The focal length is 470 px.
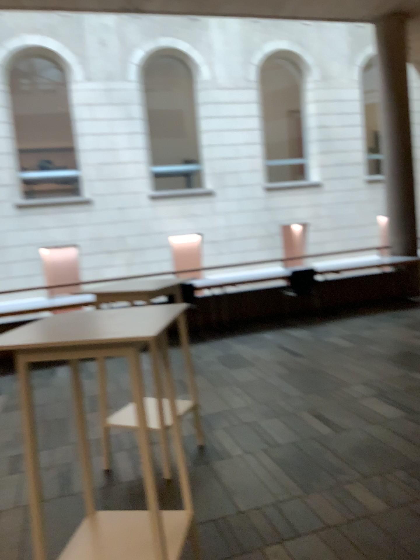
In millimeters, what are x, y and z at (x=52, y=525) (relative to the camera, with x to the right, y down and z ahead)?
(-827, 1289, 2469)

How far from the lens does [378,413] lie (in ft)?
11.5

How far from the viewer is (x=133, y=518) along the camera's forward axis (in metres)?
2.00

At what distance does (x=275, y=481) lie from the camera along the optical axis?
8.91 ft

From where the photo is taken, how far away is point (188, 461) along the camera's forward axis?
9.96ft

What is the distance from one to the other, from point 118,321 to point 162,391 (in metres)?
0.42

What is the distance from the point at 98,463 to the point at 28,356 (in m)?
1.84

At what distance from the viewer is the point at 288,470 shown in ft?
9.25

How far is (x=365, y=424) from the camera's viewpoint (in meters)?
3.33

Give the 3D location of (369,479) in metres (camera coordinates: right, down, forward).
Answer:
(0.89, 1.12, 2.64)

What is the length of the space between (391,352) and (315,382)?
3.86 feet

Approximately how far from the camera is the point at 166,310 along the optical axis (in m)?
1.78

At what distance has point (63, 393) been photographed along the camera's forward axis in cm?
448

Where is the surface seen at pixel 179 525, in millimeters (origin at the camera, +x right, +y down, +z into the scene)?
(-128, 1004, 1924)

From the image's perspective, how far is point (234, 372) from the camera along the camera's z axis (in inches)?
190

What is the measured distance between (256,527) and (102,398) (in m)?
1.00

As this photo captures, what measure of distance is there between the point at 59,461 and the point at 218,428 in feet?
3.72
